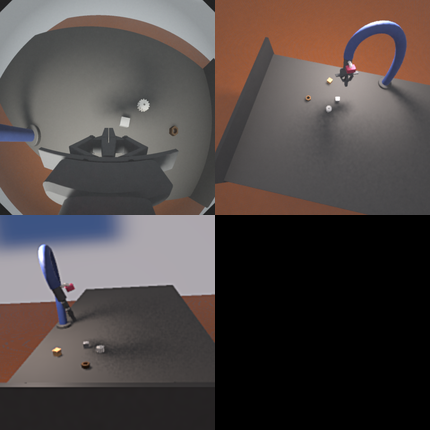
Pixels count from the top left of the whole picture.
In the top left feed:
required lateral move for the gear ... right
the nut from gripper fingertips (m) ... 0.272
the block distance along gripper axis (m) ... 0.106
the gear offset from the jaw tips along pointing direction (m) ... 0.128
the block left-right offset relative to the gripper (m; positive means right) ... 0.046
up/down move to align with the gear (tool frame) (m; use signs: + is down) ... -0.036
